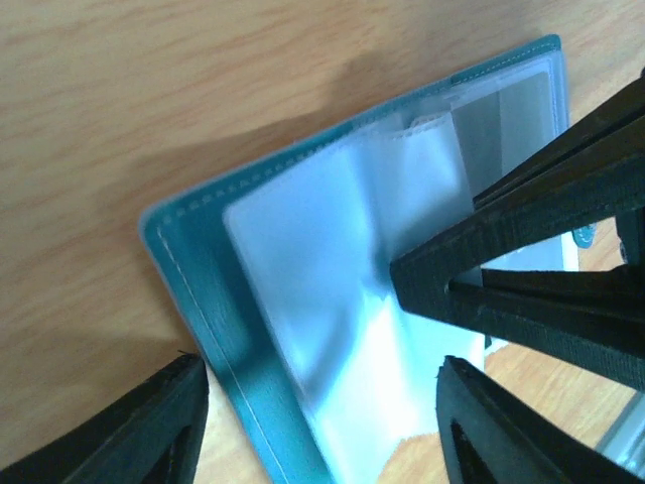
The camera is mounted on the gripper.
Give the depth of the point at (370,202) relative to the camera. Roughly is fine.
From the lens, the point at (370,202) is about 105 mm away.
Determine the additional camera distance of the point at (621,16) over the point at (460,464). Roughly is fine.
From the viewpoint, the point at (621,16) is farther than the point at (460,464) by approximately 85 mm.
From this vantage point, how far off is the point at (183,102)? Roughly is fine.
The depth of the point at (183,102) is 84 mm.
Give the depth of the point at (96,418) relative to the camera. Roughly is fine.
The point at (96,418) sits 65 mm from the camera.
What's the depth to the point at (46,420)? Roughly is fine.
The distance from the camera to the point at (46,420) is 81 mm.
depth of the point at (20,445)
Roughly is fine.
The distance between the lens and the point at (20,445) is 80 mm.
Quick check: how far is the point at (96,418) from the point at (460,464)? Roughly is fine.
Going straight from the point at (96,418) to the point at (460,464) covers 74 mm.
